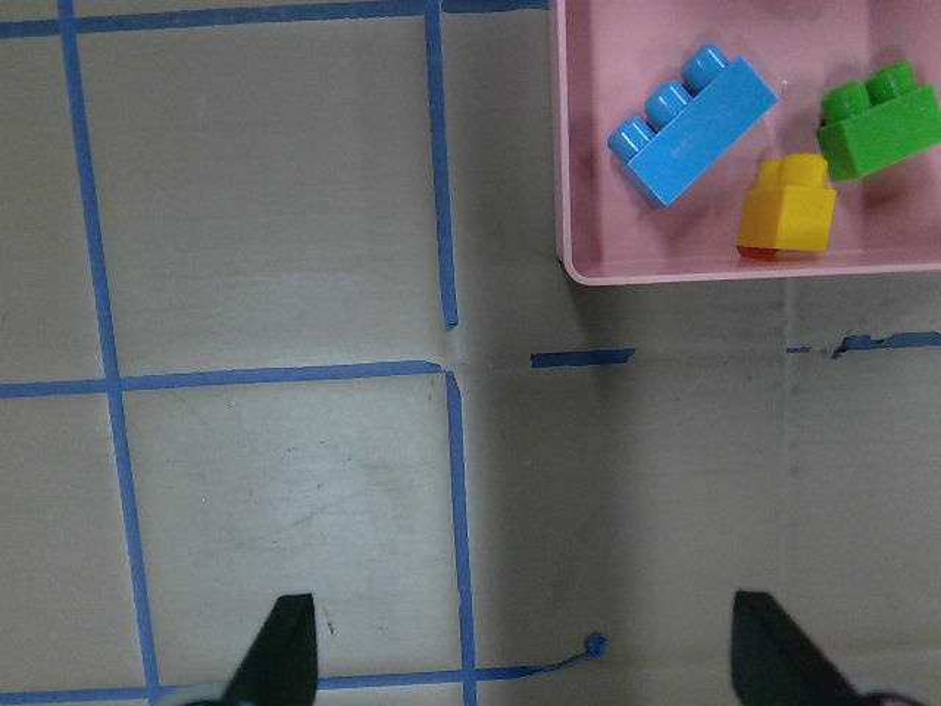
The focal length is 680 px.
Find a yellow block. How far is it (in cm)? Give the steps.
Pixel: (788, 205)
Endpoints: (785, 248), (791, 154)
Size in pixels = sqrt((791 - 785)**2 + (248 - 154)**2) = 94 px
Physical size ~ 5.9 cm
Depth = focal length * physical size / size in pixels = 680 * 5.9 / 94 = 42.7 cm
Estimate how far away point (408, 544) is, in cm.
50.3
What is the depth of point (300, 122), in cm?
45.7
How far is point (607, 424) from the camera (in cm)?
49.2
